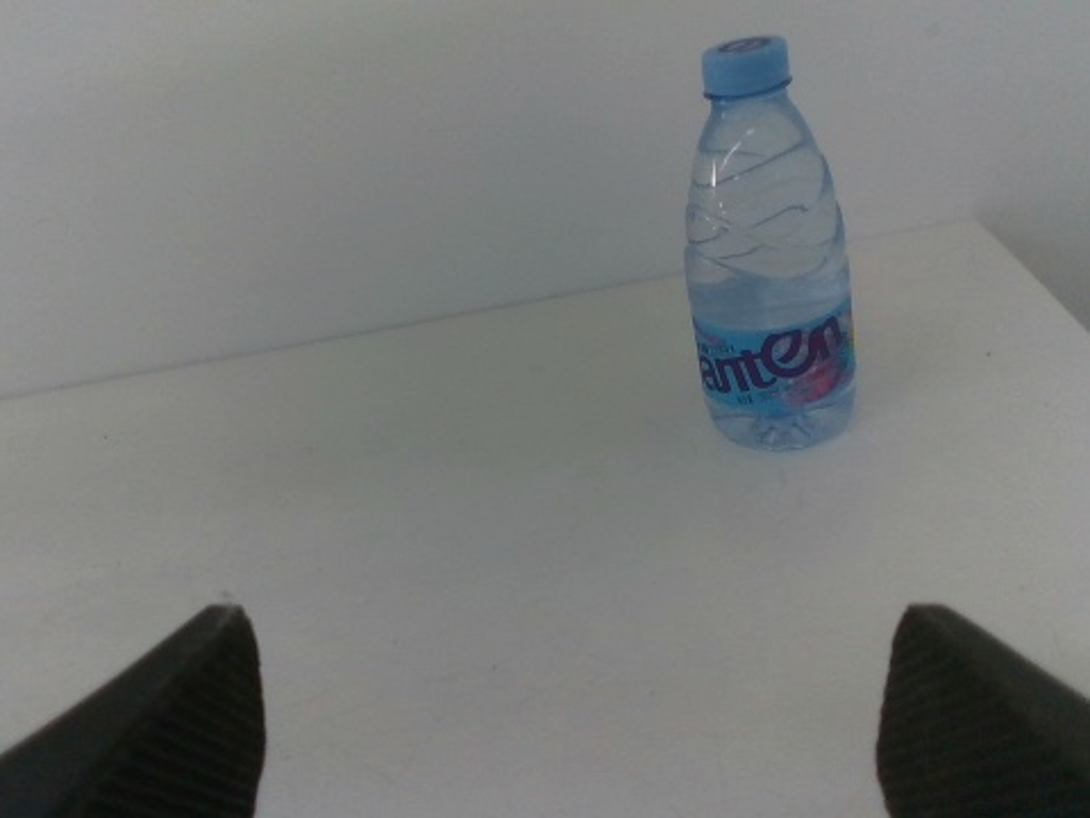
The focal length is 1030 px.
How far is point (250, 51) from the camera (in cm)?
57.3
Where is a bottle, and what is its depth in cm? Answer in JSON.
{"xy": [768, 269], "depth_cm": 39.6}
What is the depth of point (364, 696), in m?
0.366
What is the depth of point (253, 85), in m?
0.583
